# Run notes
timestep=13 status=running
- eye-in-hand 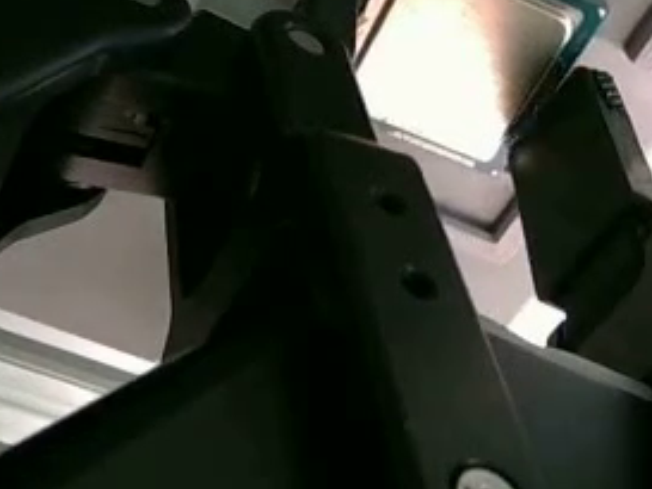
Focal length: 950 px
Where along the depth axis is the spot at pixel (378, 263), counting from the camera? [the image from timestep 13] approx. 8.2 centimeters
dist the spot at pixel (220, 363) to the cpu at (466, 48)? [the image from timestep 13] approx. 8.8 centimeters
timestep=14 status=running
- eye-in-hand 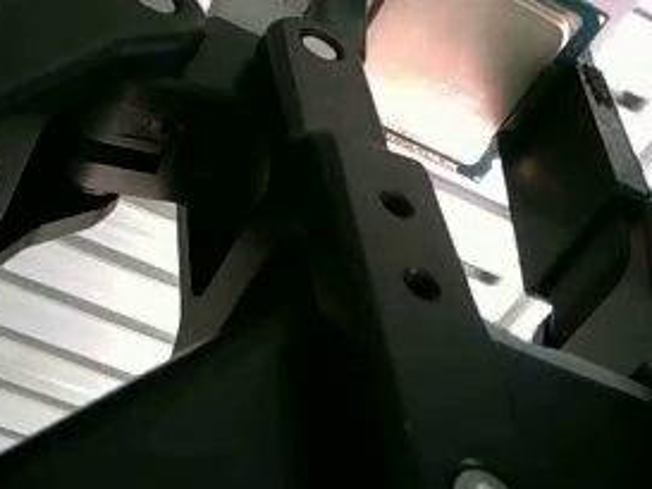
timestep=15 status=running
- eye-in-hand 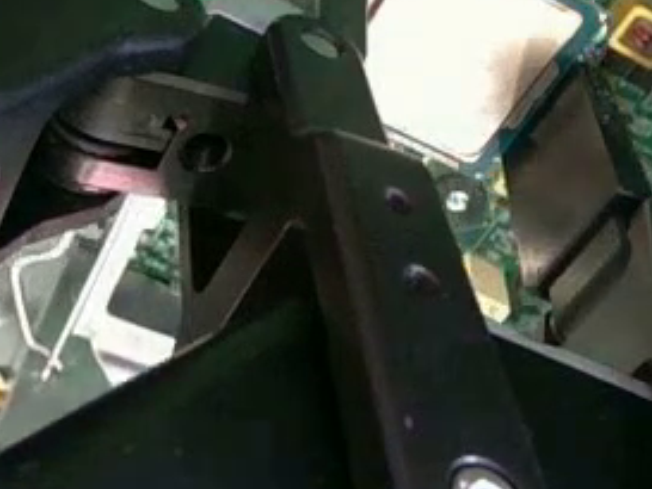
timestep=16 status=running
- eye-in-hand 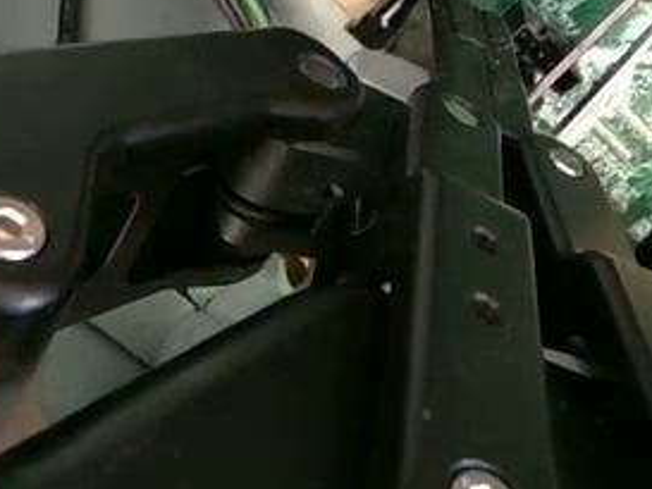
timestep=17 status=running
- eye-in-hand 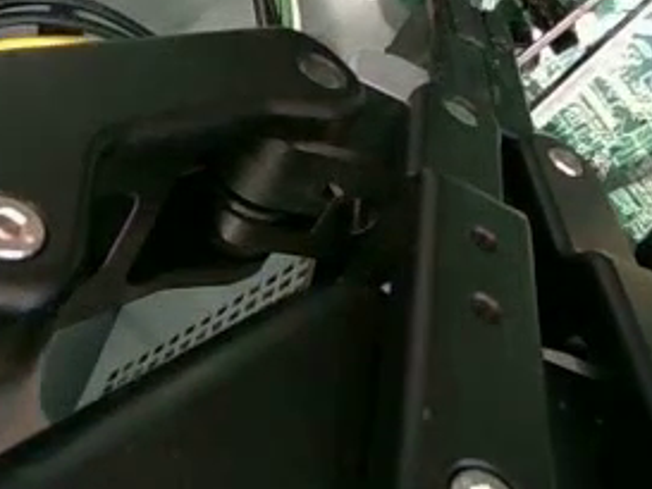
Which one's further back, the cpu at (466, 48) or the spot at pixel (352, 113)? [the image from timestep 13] the cpu at (466, 48)
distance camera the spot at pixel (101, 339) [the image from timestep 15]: approx. 18.8 centimeters
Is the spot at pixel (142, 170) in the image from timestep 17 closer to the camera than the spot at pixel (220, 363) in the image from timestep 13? no
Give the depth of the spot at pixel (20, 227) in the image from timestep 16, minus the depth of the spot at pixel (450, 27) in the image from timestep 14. -6.7 centimeters
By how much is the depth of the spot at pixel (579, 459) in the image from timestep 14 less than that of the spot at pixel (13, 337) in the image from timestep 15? 13.0 centimeters
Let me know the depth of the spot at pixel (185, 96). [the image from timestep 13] approx. 10.9 centimeters
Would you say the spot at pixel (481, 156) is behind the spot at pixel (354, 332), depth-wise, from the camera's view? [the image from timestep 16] yes
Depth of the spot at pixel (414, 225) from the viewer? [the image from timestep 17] approx. 9.4 centimeters
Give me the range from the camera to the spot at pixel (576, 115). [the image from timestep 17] approx. 18.8 centimeters
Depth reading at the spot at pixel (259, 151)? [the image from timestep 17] approx. 10.8 centimeters
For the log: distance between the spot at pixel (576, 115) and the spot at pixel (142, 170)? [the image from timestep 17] approx. 11.7 centimeters
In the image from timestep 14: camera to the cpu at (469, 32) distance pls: approx. 14.3 centimeters
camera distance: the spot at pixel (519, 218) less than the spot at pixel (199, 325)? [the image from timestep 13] no
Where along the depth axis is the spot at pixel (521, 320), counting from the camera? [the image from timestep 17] approx. 8.6 centimeters
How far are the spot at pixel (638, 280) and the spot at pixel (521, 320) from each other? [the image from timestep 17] approx. 2.2 centimeters
